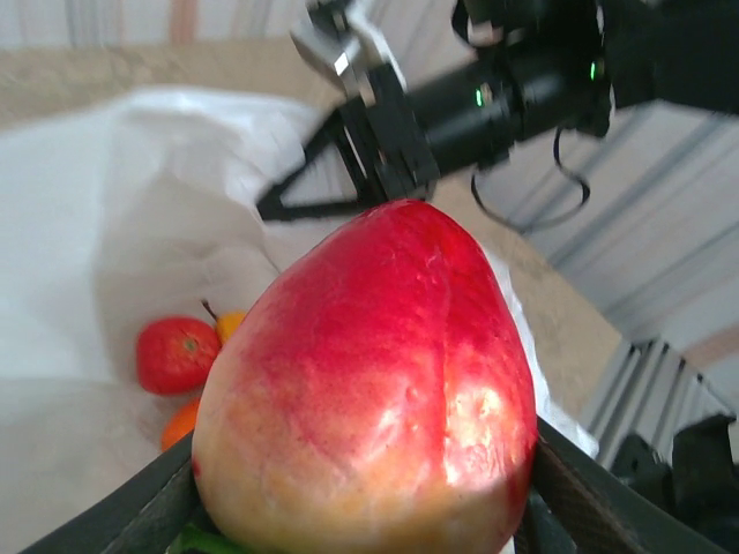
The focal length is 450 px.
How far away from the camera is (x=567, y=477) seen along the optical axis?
0.069 m

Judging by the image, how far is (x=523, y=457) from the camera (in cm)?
7.5

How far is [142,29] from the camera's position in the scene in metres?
0.573

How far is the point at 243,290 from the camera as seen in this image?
1.391 feet

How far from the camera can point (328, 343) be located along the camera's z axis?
7.0 cm

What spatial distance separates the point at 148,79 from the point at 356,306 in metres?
0.597

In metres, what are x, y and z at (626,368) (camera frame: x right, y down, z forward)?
(0.353, 0.128, 0.602)

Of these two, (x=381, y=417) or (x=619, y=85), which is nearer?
(x=381, y=417)

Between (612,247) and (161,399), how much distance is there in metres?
0.624

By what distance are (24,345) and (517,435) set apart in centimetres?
37.1

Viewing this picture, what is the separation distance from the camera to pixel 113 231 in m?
0.407

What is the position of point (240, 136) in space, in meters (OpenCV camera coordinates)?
(-0.068, -0.075, 0.246)

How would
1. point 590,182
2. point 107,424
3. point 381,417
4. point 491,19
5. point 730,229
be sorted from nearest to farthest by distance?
point 381,417, point 491,19, point 107,424, point 730,229, point 590,182

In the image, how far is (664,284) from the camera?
2.072ft

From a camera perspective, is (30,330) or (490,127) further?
(30,330)

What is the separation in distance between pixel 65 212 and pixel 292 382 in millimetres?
423

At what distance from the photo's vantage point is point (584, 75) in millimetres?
236

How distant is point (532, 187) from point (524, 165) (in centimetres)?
3.6

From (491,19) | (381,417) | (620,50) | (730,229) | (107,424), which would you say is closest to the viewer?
(381,417)

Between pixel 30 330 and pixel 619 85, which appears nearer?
pixel 619 85

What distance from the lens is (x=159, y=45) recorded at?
59.8 centimetres

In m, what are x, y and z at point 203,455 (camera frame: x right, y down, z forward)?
(-0.026, 0.029, 0.072)
